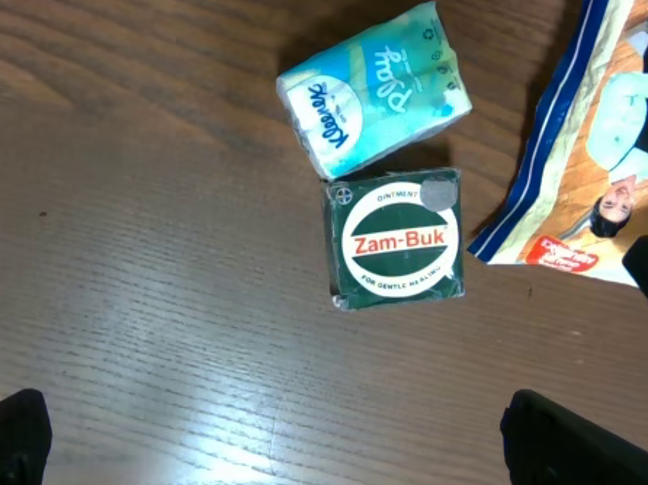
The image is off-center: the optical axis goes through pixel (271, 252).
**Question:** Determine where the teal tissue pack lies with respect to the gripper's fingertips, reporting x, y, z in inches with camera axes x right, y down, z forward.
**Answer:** (1.7, -4.0, 4.2)

